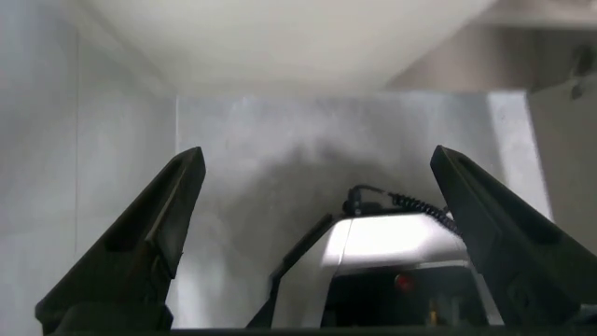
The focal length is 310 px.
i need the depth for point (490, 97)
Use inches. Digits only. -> 30.0
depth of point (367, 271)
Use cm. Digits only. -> 53.3
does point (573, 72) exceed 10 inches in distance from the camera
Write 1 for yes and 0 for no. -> 1
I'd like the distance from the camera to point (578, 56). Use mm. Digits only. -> 606
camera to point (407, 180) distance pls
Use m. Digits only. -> 0.746
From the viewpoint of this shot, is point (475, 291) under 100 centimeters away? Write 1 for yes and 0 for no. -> 1
